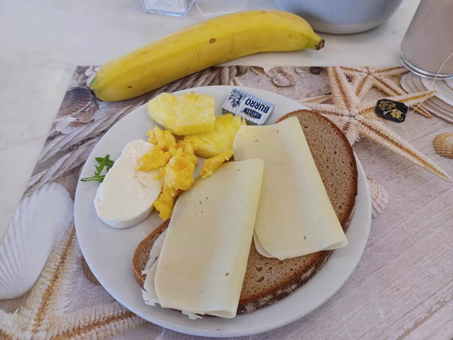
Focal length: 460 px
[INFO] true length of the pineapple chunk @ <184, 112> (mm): 57
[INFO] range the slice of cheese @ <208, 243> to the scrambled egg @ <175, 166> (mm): 65
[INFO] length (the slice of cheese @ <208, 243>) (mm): 111
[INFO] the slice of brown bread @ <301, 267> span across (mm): 121
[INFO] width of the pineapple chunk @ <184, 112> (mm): 36
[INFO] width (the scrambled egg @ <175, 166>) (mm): 55
